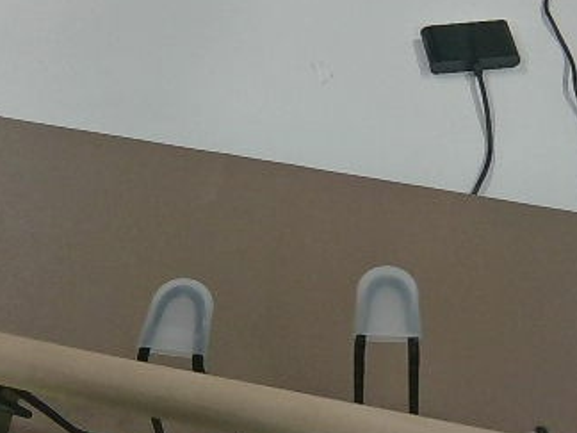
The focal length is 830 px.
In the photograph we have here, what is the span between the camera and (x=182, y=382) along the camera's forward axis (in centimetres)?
22.2

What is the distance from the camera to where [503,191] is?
23.55 inches

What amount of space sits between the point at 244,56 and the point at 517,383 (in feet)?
1.24

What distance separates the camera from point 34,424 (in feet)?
1.32

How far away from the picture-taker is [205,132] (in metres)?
0.64

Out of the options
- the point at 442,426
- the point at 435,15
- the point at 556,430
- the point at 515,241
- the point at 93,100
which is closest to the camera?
the point at 442,426

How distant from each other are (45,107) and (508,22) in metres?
0.39

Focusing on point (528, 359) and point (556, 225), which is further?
point (556, 225)

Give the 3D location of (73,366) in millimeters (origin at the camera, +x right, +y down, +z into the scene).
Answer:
(-57, 40, 225)

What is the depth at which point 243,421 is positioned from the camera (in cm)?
21.8

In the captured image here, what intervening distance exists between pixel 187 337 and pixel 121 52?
1.567ft

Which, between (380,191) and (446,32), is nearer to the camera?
(380,191)

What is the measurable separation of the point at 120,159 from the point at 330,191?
0.12 m

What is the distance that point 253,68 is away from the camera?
0.67 m

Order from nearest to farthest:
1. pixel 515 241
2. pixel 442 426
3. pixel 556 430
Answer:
1. pixel 442 426
2. pixel 556 430
3. pixel 515 241

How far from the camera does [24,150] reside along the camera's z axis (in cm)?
49.6

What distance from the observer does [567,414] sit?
397 millimetres

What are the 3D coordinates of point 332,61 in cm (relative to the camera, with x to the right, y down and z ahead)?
(3.6, -12.8, 67.6)

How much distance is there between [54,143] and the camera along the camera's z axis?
19.61 inches

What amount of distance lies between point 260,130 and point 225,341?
24.8cm

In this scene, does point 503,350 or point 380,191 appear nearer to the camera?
point 503,350

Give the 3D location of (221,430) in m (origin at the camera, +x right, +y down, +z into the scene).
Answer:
(-0.018, 0.057, 0.222)

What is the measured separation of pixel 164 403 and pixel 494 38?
1.740 feet
